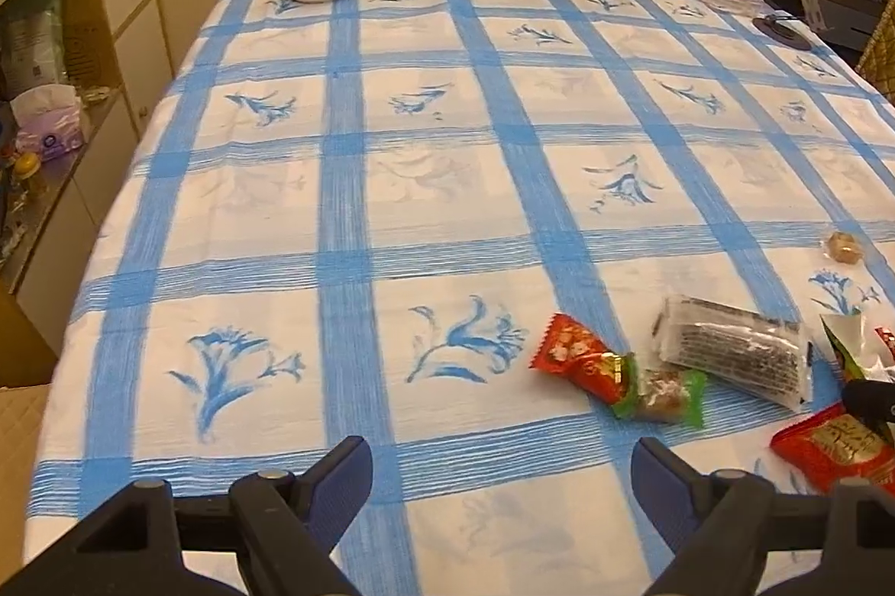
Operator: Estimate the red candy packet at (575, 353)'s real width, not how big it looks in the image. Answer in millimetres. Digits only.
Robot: 23
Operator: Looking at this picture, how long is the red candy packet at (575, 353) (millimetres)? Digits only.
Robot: 40
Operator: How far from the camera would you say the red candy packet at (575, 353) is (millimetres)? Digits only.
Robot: 250
